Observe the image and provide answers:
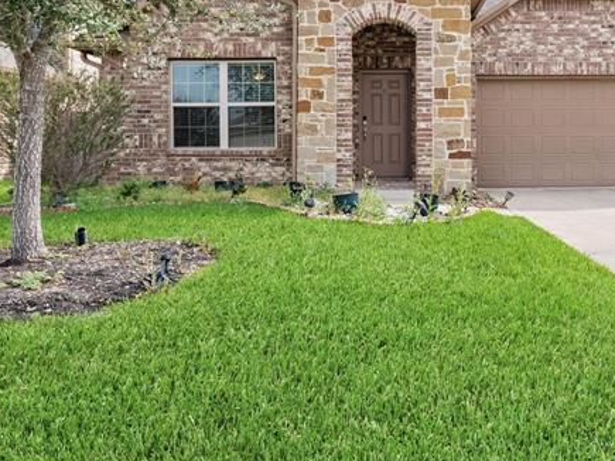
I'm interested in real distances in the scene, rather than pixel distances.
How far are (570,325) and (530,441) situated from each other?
1526 millimetres

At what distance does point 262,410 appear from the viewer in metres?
3.06

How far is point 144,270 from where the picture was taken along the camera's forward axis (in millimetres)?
5929

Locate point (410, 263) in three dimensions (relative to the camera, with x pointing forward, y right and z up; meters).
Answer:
(5.71, 0.98, -0.29)

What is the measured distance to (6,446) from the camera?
117 inches

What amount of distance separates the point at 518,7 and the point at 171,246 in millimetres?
10179

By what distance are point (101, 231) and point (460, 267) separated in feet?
14.8

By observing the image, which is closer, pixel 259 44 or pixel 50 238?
pixel 50 238

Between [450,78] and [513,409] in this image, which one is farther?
[450,78]

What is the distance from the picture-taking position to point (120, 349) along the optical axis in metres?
4.01

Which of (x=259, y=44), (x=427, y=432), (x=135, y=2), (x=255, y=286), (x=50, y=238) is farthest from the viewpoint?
(x=259, y=44)

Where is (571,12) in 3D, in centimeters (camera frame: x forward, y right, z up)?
(1289, 597, 493)

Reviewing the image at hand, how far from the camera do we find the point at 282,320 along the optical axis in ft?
14.2

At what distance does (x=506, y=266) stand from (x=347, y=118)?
224 inches

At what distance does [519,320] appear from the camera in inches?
160

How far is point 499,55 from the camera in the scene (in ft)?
43.3

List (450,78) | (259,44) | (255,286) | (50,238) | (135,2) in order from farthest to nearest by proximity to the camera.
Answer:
1. (259,44)
2. (450,78)
3. (50,238)
4. (135,2)
5. (255,286)

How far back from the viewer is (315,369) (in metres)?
3.48

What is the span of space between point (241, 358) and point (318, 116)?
24.5 feet

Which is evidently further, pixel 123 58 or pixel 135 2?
pixel 123 58

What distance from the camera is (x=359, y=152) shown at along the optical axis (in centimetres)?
1333

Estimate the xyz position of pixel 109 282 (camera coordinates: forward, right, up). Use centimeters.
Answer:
(559, -156, -39)

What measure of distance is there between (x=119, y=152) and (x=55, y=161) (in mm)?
2253
